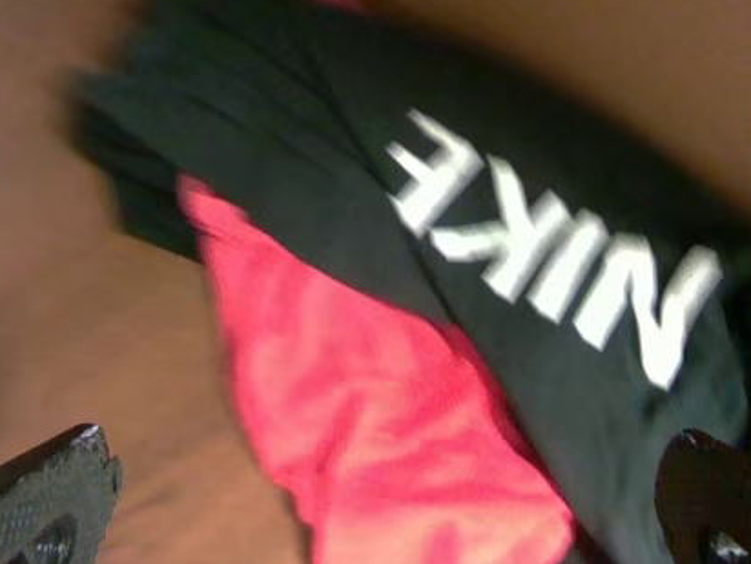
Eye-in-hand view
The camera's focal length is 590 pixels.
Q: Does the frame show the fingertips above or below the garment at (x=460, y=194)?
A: In the frame, the fingertips are below the garment at (x=460, y=194).
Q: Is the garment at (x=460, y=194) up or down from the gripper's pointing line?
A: It's down in the gripper's frame.
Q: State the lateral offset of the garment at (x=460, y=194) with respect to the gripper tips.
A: My estimate is 47 millimetres right.
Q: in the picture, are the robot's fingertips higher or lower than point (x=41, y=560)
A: In the picture, the robot's fingertips appear higher than point (x=41, y=560).
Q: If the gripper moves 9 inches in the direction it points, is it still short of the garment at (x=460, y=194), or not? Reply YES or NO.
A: YES.
